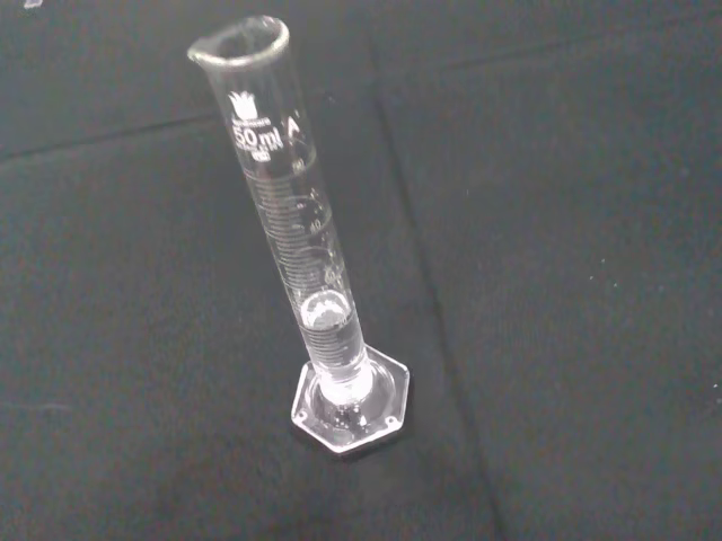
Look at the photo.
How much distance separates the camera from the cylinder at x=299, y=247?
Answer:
10.1 inches
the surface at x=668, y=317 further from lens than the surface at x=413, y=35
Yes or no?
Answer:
No
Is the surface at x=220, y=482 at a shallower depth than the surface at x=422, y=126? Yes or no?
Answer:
Yes
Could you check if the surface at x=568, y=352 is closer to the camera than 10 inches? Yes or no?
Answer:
No
